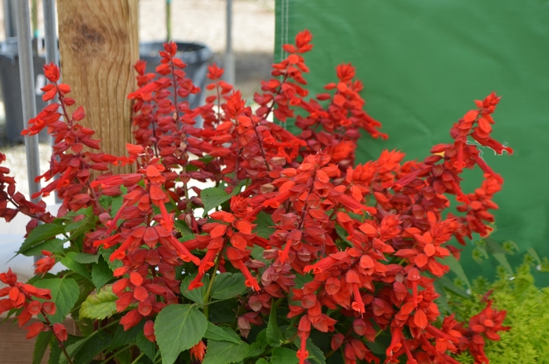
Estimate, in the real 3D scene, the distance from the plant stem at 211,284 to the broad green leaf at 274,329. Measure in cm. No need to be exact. roughly 7 centimetres
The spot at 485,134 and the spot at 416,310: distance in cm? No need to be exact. The distance is about 19 centimetres.
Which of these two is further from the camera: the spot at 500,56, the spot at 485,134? The spot at 500,56 lies farther out.
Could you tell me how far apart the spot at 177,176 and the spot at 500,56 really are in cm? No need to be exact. Straight line: 46 centimetres.
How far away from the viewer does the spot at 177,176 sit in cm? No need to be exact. It's about 93 centimetres away.
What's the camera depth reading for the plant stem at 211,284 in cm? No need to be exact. Approximately 82 centimetres.
